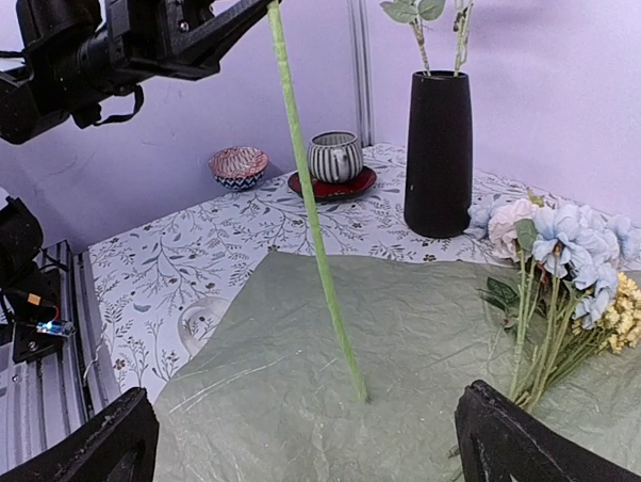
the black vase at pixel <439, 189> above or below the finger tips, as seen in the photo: Above.
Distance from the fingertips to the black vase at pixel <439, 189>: 39.0 centimetres.
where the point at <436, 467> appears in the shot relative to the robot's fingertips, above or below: Below.
